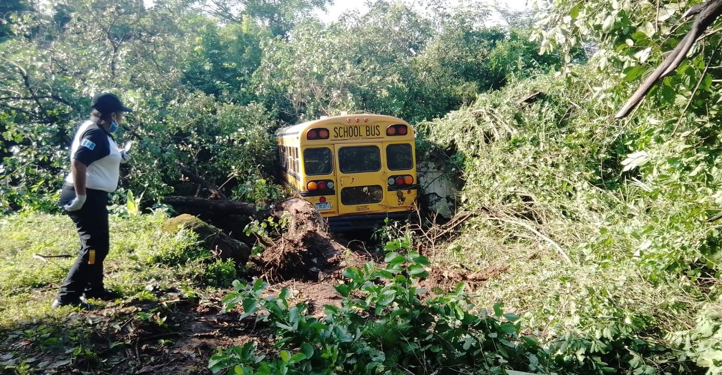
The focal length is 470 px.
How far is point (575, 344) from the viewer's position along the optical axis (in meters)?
3.04

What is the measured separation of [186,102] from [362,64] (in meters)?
4.73

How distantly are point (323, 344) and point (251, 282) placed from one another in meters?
3.40

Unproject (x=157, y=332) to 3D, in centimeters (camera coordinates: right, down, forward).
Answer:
(-153, 109, 354)

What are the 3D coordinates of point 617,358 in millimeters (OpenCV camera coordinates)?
(1716, 1147, 3141)

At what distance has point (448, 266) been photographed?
5.61 m

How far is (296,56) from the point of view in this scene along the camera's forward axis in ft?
42.0

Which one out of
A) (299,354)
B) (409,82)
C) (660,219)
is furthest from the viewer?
(409,82)

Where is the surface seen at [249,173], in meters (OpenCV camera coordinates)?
(-2.22, -0.29, 9.38)

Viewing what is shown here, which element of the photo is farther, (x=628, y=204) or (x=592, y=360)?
(x=628, y=204)

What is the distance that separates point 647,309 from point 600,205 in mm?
2167

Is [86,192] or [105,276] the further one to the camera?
[105,276]

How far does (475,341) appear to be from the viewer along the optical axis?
275cm

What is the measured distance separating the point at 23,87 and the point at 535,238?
723cm

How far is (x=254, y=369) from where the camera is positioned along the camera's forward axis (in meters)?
2.36

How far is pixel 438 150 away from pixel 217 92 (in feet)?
30.7

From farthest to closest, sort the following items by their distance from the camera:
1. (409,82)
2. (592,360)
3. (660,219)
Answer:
(409,82), (660,219), (592,360)

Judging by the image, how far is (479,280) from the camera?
530 centimetres

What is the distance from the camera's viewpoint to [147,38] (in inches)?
430

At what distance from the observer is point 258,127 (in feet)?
33.5

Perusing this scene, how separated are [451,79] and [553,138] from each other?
21.5ft

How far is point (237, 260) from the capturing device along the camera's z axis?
19.3 ft
